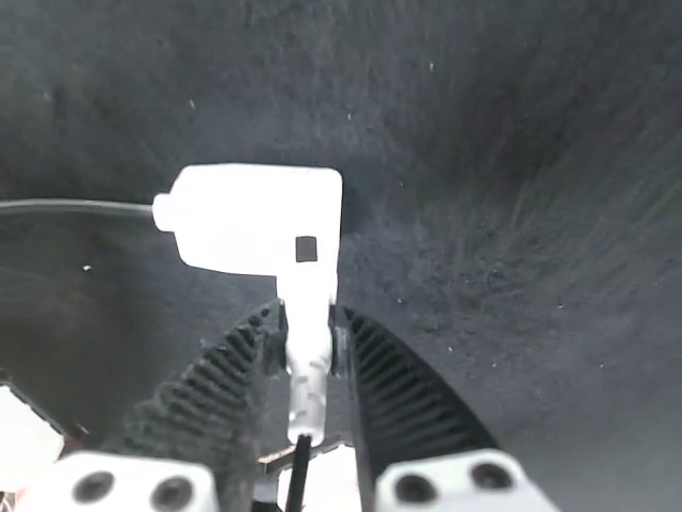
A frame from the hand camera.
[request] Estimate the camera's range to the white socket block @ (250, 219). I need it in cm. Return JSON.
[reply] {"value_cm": 13.4}
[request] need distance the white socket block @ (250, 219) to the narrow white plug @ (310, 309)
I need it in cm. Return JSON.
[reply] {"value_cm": 3.0}
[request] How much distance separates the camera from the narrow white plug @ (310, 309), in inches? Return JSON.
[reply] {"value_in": 5.1}
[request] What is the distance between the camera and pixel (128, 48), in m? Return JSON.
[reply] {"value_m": 0.122}
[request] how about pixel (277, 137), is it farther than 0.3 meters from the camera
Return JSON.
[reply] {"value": false}
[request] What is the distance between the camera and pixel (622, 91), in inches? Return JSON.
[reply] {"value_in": 5.0}
